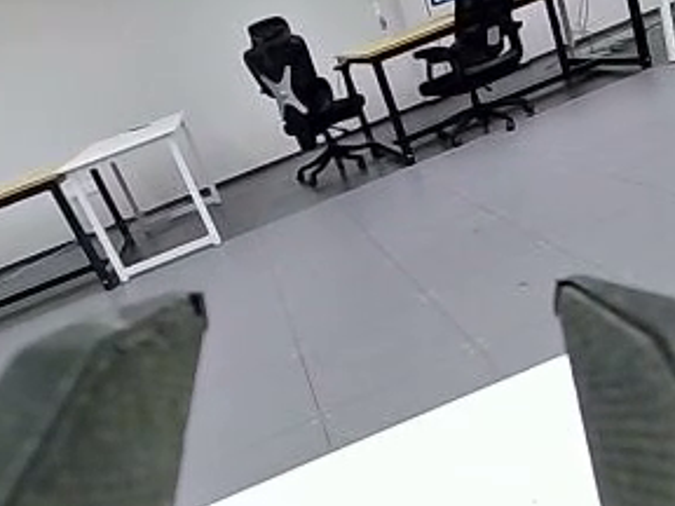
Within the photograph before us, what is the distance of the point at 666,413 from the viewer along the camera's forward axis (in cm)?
6.9

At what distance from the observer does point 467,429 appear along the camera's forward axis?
0.43 meters

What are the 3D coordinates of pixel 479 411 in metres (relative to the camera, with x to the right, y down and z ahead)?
(0.090, 0.101, 0.447)

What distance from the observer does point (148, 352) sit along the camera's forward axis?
0.263 feet

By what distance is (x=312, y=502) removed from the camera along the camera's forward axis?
41.7 centimetres

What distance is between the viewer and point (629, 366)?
7.6 centimetres

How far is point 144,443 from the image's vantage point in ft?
0.26

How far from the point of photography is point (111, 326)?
0.08m

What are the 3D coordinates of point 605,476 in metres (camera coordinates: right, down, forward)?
(0.033, 0.028, 0.087)

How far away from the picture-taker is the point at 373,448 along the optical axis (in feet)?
1.46

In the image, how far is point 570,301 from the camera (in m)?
0.09

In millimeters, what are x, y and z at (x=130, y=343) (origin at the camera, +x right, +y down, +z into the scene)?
(-22, 10, 76)
